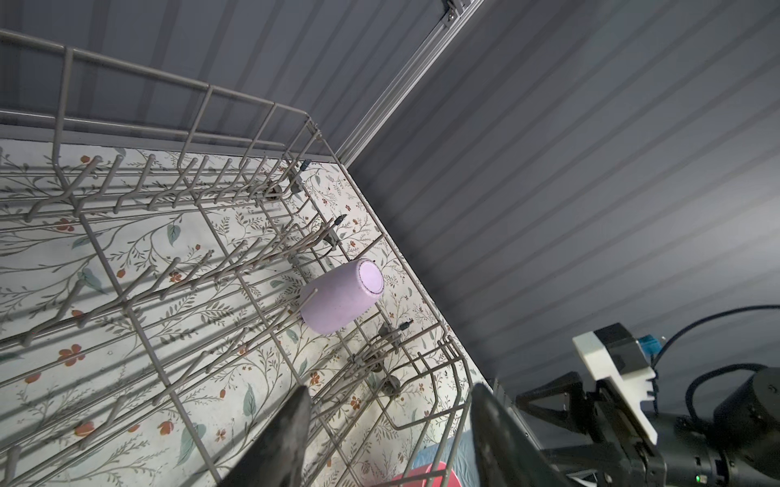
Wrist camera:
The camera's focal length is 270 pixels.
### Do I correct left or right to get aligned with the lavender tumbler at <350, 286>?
left

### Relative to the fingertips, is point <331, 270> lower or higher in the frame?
higher

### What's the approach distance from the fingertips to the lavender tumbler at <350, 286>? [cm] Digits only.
22

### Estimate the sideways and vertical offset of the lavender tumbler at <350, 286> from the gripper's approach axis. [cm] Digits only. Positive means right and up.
(-5, -11)

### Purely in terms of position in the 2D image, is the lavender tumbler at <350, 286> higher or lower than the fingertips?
higher

